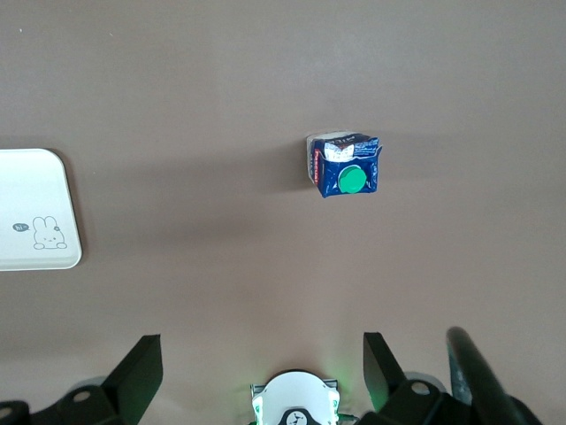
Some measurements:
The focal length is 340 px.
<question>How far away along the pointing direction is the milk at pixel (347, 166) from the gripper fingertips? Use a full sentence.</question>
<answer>The milk at pixel (347, 166) lies ahead of the gripper tips, along the gripper axis, by 0.242 m.</answer>
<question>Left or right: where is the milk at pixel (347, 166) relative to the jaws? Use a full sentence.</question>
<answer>Relative to the end effector, the milk at pixel (347, 166) falls on the right.</answer>
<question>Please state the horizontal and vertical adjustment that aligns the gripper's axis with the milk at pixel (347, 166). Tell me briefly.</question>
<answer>Move 0.084 m to the right and 0.086 m up.</answer>
